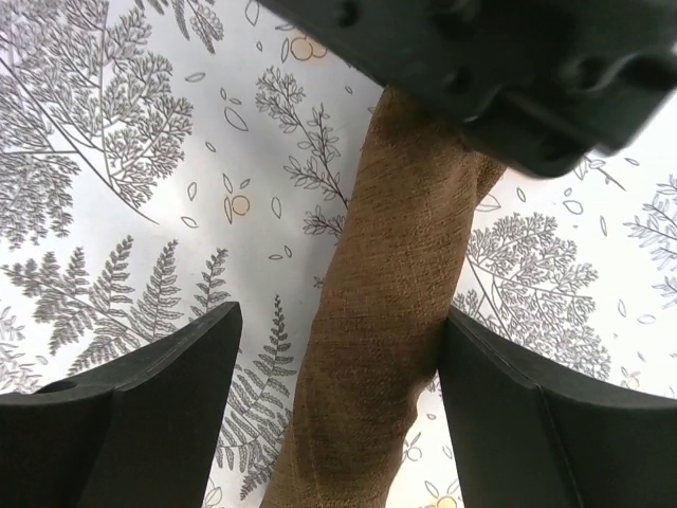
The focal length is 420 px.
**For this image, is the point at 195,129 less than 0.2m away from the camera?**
Yes

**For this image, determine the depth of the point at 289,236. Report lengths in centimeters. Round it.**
17cm

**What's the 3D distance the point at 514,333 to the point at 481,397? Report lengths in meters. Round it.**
0.09m

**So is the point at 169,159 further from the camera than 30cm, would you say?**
No

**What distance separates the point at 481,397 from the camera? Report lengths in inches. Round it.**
4in

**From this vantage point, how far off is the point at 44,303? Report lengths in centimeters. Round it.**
17cm

